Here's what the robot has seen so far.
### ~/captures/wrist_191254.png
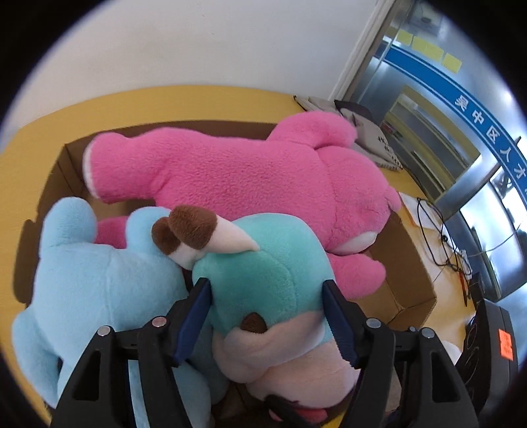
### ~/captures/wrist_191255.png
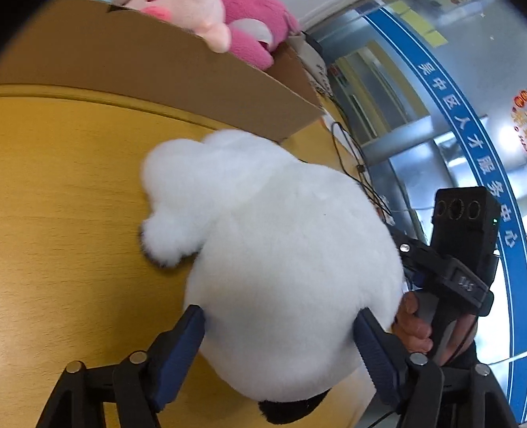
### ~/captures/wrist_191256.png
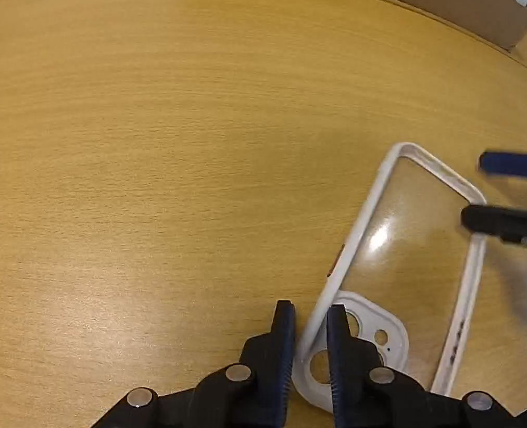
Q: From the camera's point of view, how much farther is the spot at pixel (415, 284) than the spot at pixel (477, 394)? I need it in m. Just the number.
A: 0.099
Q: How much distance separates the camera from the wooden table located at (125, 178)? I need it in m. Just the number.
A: 0.162
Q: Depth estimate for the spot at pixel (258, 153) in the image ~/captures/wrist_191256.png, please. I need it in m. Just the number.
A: 0.180
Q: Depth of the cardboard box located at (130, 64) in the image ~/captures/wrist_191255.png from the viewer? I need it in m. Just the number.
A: 0.143
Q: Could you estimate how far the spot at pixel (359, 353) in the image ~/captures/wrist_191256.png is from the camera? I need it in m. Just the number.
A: 0.088
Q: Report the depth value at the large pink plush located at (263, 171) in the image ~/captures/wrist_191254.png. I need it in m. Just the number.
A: 0.181
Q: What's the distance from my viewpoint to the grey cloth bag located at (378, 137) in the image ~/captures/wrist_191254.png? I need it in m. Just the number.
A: 0.572
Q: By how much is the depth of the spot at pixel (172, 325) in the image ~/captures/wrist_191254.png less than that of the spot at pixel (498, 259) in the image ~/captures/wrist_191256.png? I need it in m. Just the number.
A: 0.101
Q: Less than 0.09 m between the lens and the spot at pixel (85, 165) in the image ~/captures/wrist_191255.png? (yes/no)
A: No
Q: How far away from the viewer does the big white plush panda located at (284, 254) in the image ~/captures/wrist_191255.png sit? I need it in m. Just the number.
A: 0.108
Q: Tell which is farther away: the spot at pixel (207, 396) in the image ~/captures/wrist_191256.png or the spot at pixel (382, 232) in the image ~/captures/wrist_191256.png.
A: spot at pixel (382, 232) in the image ~/captures/wrist_191256.png
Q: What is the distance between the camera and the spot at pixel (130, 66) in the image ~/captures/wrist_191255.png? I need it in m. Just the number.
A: 0.146
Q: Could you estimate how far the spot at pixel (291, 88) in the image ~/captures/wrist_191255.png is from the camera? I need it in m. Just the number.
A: 0.326
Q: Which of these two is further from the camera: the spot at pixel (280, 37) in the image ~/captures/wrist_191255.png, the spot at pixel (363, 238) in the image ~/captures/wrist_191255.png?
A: spot at pixel (280, 37) in the image ~/captures/wrist_191255.png
